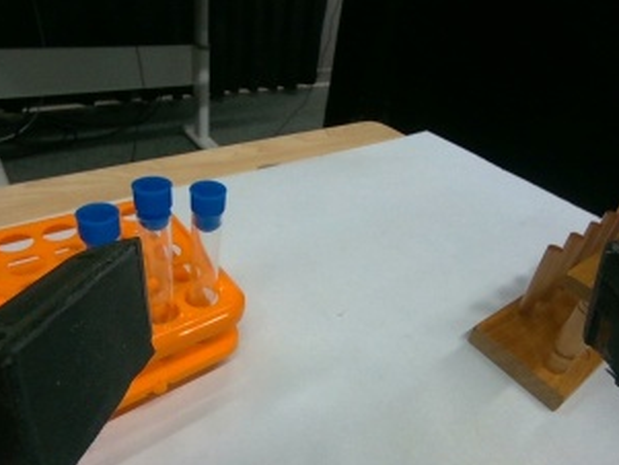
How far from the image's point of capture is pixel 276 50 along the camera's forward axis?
2437 millimetres

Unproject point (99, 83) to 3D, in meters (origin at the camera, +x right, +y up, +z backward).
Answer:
(-0.748, 0.533, -1.624)

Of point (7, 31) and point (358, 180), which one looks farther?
point (7, 31)

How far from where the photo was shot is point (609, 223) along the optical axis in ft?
1.070

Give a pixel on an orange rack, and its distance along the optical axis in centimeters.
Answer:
[200, 309], 23.3 centimeters

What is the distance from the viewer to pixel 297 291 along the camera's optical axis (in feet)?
1.065

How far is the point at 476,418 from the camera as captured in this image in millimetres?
254

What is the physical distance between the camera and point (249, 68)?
2400 millimetres

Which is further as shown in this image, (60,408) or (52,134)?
(52,134)

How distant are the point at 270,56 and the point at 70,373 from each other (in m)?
2.574

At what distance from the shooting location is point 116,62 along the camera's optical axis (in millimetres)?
1619

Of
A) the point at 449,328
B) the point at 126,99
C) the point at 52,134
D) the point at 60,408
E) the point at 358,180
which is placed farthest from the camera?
the point at 126,99

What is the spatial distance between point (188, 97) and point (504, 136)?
5.621ft

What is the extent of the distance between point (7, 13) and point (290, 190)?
1.645 m

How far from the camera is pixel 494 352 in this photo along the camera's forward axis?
0.947ft

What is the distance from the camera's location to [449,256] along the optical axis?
387 millimetres

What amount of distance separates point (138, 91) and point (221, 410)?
85.64 inches

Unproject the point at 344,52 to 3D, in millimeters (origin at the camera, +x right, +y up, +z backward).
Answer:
(116, 590, -1470)
